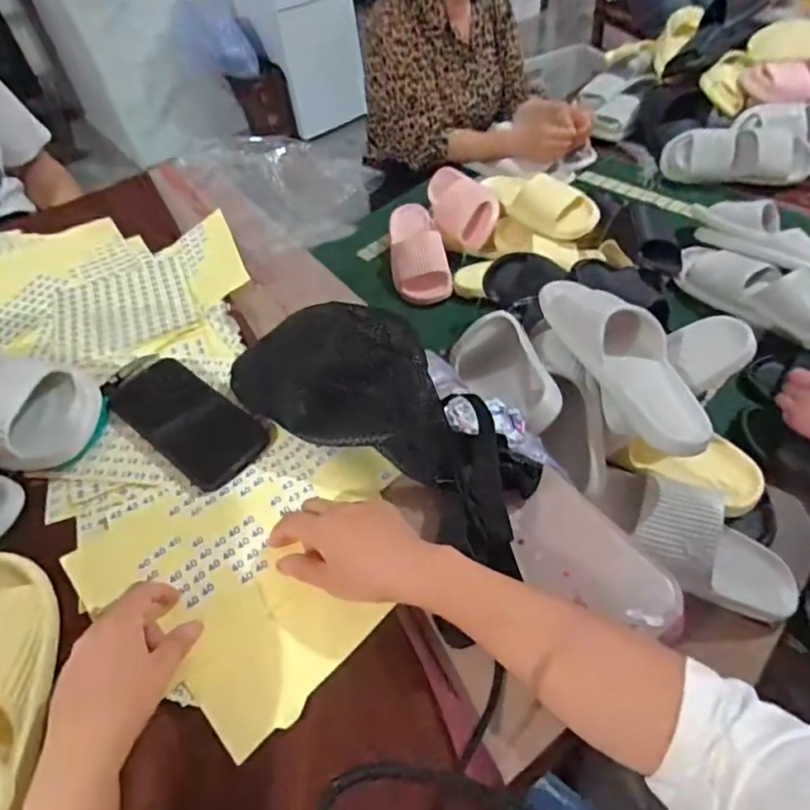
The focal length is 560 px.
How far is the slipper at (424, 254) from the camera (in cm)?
108.2
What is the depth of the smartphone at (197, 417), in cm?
53.9
